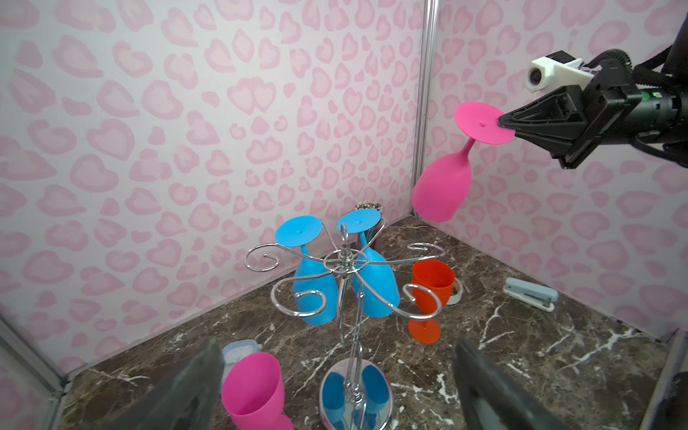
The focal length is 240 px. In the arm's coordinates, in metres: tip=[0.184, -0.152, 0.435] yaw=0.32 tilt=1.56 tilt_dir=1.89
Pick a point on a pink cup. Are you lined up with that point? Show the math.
Pink cup: pixel (254, 384)
Where the gripper would land if it went straight down: below the image
Error right in the image ≈ -0.145 m
Error up in the image ≈ 0.167 m
Image right, in the arm's axes = (cos(yaw), sin(yaw)) = (cos(0.32), sin(0.32)) = (0.949, 0.315)
Image up, in the arm's axes = (-sin(yaw), cos(yaw)) = (-0.315, 0.949)
Move = error right * image right + error up * image up = -0.145 * (0.949, 0.315) + 0.167 * (-0.315, 0.949) = (-0.190, 0.113) m
Goal = tip + move = (0.184, -0.152) + (-0.190, 0.113) = (-0.006, -0.039) m
Length of the move = sqrt((-0.190)^2 + 0.113^2) = 0.221 m
Lined up (within 0.02 m)? 0.221 >= 0.02, so no
